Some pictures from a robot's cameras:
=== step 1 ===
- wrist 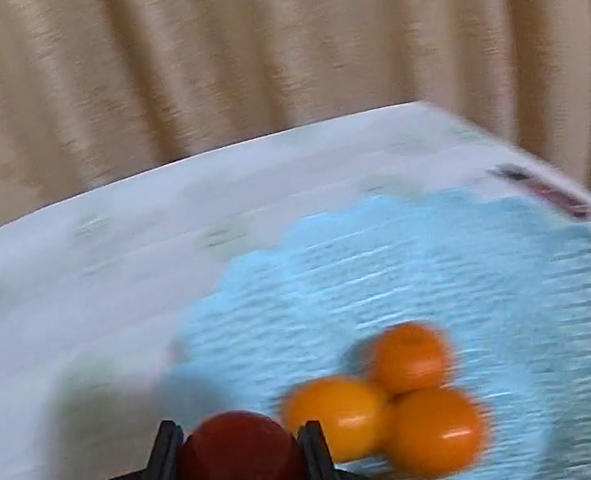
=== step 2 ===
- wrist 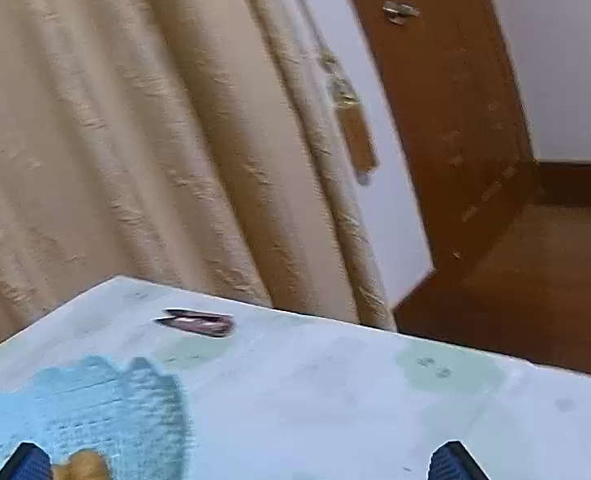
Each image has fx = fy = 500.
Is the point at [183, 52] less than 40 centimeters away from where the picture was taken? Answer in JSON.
{"result": false}
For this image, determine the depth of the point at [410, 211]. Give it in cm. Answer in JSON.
{"result_cm": 149.2}
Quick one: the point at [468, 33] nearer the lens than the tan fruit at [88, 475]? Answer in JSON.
{"result": false}
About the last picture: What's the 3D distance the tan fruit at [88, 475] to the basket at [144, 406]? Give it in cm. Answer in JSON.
{"result_cm": 4.8}
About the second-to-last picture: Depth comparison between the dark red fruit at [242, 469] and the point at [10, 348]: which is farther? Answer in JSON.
{"result": "point at [10, 348]"}
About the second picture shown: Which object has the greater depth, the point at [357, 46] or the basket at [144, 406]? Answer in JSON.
{"result": "point at [357, 46]"}
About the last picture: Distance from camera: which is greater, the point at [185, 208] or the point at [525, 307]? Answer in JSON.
{"result": "point at [525, 307]"}
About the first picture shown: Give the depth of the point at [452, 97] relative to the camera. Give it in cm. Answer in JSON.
{"result_cm": 79.5}
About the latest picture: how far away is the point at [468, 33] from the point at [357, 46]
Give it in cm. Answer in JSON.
{"result_cm": 72.5}
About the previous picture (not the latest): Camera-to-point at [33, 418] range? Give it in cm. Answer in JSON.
{"result_cm": 25.3}
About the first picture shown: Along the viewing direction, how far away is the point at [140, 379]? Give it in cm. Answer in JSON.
{"result_cm": 26.7}
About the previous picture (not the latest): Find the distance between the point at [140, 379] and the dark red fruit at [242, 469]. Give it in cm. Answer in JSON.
{"result_cm": 18.9}
